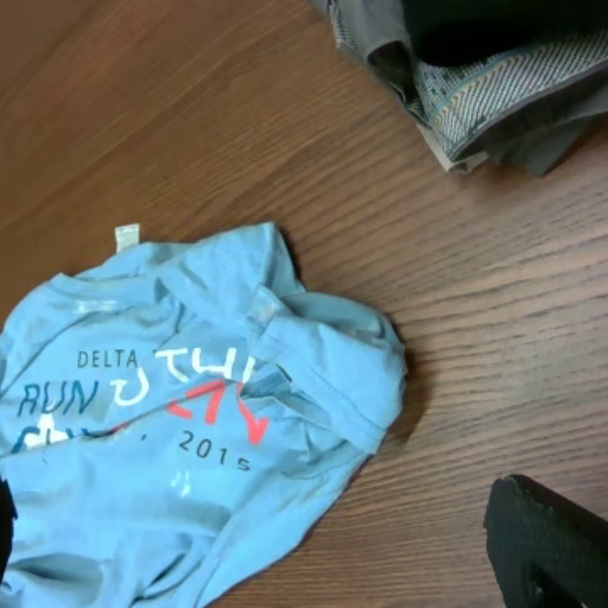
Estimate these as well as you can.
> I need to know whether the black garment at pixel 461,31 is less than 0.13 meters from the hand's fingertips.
No
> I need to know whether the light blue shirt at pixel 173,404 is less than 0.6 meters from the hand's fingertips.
Yes
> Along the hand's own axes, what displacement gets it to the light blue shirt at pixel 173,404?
0.057 meters to the left / 0.165 meters down / 0.263 meters forward
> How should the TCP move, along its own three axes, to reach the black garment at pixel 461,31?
0.079 meters to the right / 0.079 meters up / 0.157 meters forward
